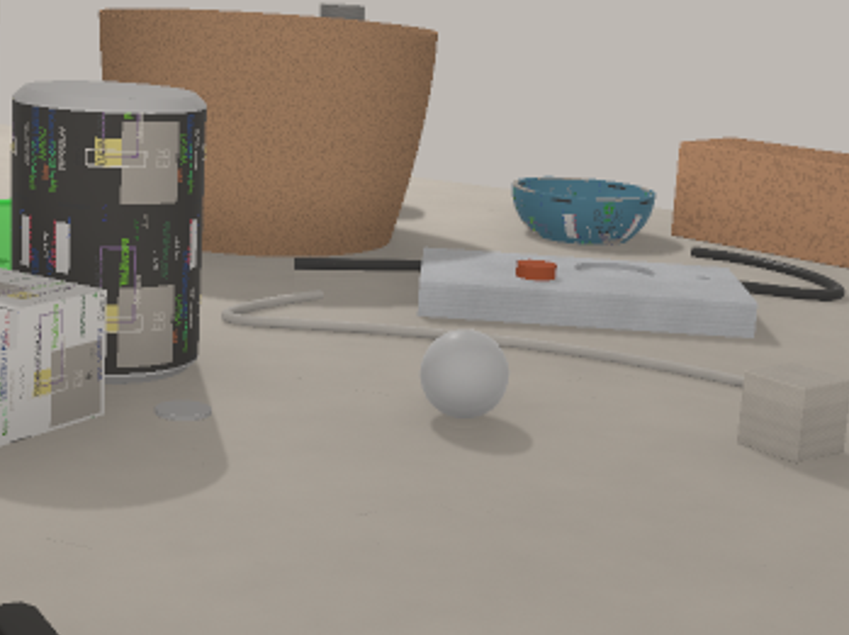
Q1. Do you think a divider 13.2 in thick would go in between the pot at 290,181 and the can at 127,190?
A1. no

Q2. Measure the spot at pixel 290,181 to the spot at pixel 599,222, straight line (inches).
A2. 8.2

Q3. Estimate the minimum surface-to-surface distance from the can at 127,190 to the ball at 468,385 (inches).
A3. 3.8

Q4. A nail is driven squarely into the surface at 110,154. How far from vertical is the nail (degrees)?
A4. 90

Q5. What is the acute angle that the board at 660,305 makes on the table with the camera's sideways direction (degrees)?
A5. 1

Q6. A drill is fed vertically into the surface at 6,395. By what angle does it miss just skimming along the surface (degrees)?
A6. 0

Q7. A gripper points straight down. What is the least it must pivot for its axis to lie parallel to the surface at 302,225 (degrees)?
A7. 14

